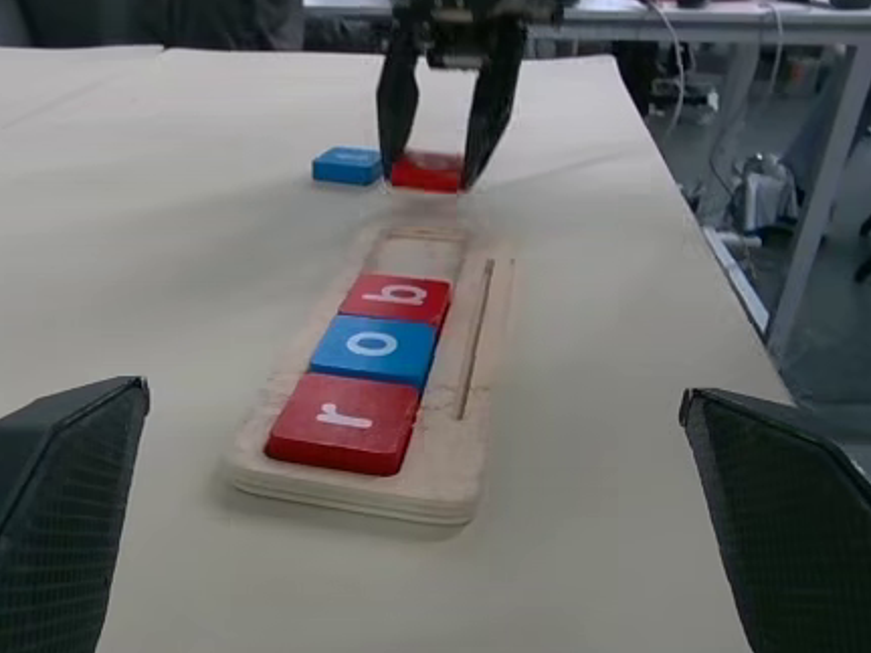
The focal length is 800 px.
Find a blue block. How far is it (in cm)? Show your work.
Location: (384, 350)
Endpoints: (322, 340), (432, 358)
Size in the image = √((432 - 322)² + (358 - 340)²) = 111 px
Physical size ≈ 3.1 cm
Depth = focal length × physical size / size in the image = 800 × 3.1 / 111 = 22.3 cm
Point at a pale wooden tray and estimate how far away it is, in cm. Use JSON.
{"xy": [433, 488], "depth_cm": 16.9}
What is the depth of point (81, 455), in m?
0.079
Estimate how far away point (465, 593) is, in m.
0.152
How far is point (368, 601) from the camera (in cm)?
15.0
